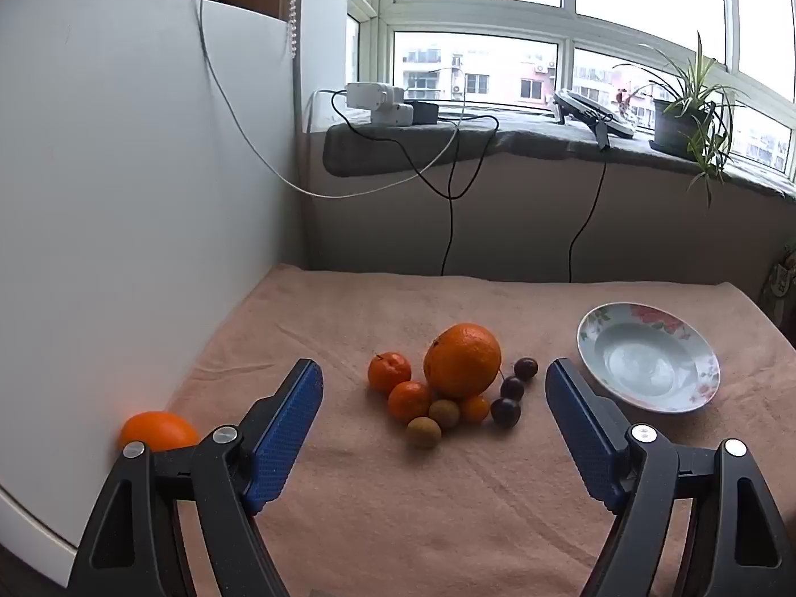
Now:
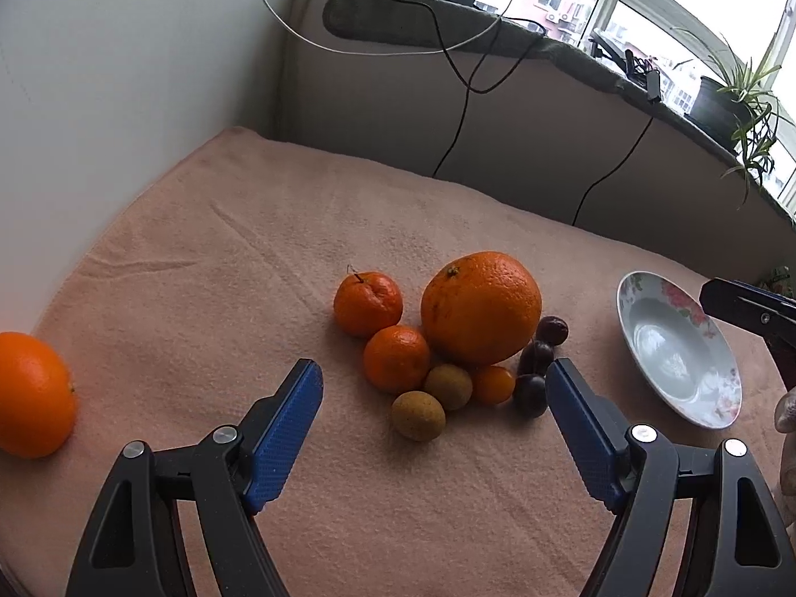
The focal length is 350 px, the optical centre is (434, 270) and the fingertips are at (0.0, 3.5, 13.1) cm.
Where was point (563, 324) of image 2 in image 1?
[533, 362]
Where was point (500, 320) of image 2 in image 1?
[466, 367]
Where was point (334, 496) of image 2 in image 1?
[376, 484]
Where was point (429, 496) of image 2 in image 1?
[435, 480]
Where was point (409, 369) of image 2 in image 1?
[415, 405]
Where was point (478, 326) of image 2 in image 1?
[453, 373]
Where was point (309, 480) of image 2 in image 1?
[358, 477]
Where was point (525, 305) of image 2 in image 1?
[481, 352]
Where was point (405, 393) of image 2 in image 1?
[413, 419]
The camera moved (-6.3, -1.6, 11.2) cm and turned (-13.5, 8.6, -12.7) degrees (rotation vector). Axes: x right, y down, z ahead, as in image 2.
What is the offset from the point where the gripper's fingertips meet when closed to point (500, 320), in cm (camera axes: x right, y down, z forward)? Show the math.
Same point in image 1: (466, 367)
Lens distortion: small
Without the rotation = (466, 367) rotated by (13.5, -8.6, 12.7) degrees = (401, 281)
Shift in x = 401 − 500 = -99 px
Pixels from centre = 401 − 434 = -33 px
Depth = (focal length × move right − pixels from centre × move ahead) ÷ shift = (350 × (-6.3) − (-33) × 11.2) ÷ (-99) = (-2205 − (-369.6)) ÷ (-99) = -1835.4 ÷ (-99) = 18.5 cm
Right of the camera = (x − centre x) × depth ÷ focal length = (500 − 434) × 18.5 ÷ 350 = 3.5 cm
Down from the camera = (y − centre y) × depth ÷ focal length = (320 − 270) × 18.5 ÷ 350 = 2.6 cm
From the fingertips = (right, down, depth) − fingertips = (3.5, 2.6, 18.5) − (0.0, 3.5, 13.1) = (3.5, -0.9, 5.4) cm
If I closed now, would that point be between the fingertips? no
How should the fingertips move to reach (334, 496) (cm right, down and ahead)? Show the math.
Same point in image 1: (376, 484)
Lens distortion: large, but it mostly cancels out here
Without the rotation = (376, 484) rotated by (13.5, -8.6, 12.7) degrees = (294, 369)
Shift in y = 369 − 496 = -127 px
Pixels from centre = 369 − 270 = 99 px
Depth = (focal length × move down − pixels from centre × move ahead) ÷ shift = (350 × (-1.6) − 99 × 11.2) ÷ (-127) = (-560 − 1108.8) ÷ (-127) = -1668.8 ÷ (-127) = 13.1 cm
Right of the camera ≈ -4.6 cm
Down from the camera ≈ 10.4 cm
From the fingertips = (right, down, depth) − fingertips = (-4.6, 10.4, 13.1) − (0.0, 3.5, 13.1) = (-4.6, 6.9, 0.0) cm
If I closed now, would that point be between the fingertips? no
